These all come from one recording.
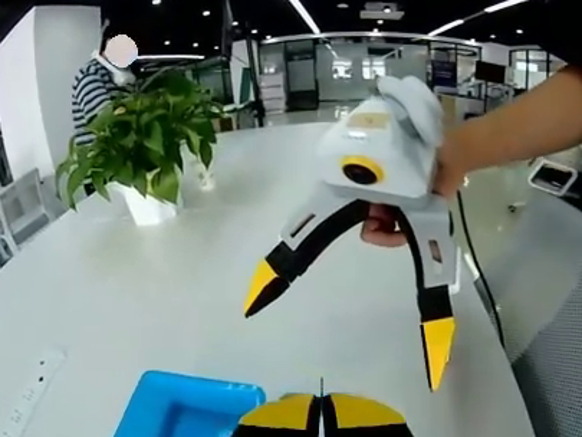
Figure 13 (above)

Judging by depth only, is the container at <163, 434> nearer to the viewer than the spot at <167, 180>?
yes

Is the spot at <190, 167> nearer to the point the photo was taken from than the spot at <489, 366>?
no

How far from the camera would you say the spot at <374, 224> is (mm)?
242

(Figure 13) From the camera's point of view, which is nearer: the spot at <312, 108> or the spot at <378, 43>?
spot at <378, 43>

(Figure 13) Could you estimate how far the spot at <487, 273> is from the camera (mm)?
352

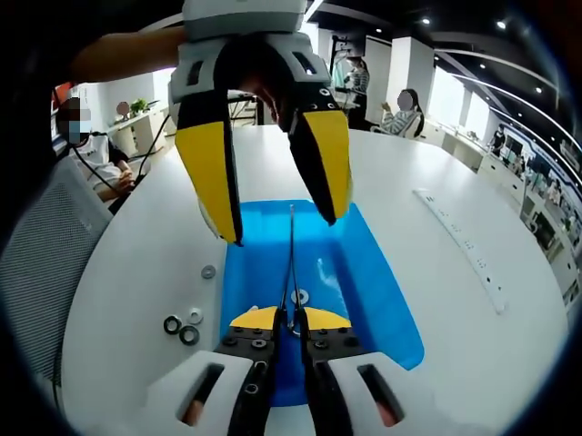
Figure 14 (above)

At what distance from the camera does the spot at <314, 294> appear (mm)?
167

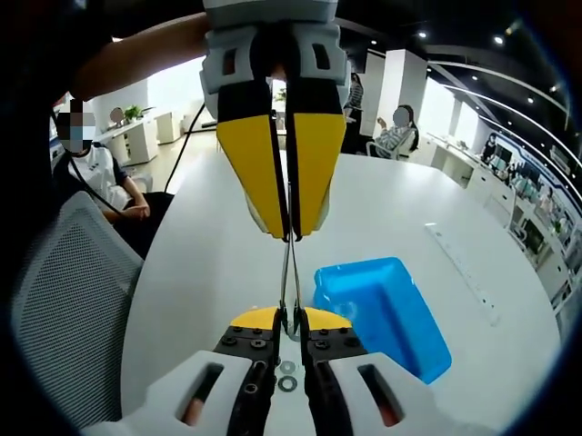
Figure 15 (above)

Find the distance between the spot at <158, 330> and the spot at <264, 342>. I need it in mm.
195

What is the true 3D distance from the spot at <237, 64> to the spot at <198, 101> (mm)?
4455

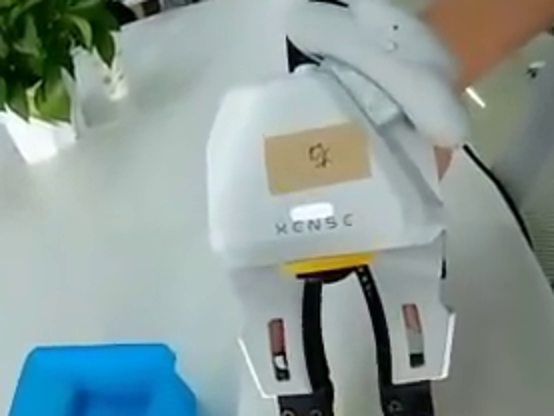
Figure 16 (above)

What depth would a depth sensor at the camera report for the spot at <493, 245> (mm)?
292

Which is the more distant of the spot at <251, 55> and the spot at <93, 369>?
spot at <251, 55>

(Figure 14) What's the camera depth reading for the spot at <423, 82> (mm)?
2477

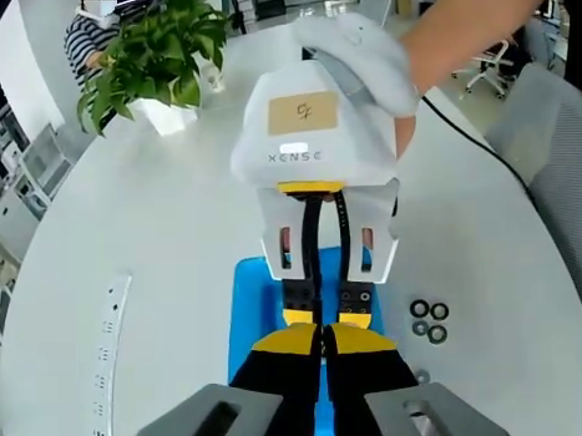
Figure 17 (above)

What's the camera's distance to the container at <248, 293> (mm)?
236

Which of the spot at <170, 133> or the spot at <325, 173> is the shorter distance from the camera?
spot at <325, 173>

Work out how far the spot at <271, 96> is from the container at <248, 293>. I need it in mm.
188

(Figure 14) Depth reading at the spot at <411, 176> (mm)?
385

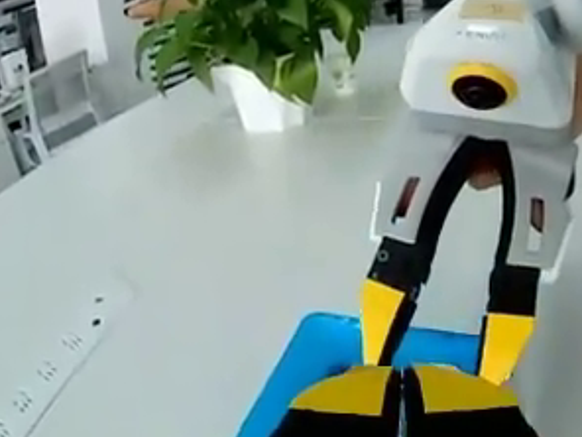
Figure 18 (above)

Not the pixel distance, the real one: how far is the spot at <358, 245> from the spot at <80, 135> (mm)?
2308

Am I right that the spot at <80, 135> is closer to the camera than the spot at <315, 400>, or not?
no

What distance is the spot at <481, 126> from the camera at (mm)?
171

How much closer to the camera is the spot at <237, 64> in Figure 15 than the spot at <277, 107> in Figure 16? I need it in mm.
43

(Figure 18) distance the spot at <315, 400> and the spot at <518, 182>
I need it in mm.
137

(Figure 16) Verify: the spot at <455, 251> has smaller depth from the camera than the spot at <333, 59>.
no

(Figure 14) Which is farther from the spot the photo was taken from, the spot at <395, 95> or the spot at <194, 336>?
spot at <395, 95>

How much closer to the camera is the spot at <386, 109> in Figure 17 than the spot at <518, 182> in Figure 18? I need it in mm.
75

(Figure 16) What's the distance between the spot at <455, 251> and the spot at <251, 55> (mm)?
625

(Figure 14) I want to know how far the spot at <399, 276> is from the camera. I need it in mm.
184

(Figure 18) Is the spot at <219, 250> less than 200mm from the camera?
no

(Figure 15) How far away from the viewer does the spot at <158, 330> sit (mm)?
163

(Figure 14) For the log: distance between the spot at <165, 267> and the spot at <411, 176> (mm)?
499

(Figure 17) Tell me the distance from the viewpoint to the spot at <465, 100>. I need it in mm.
1648

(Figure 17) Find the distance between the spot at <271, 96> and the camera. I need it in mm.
92

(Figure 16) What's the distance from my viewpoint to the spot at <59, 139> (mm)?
640

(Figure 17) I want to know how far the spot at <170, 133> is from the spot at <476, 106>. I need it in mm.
2132

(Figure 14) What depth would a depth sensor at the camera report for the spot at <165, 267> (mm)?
176

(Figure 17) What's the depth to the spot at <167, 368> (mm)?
236

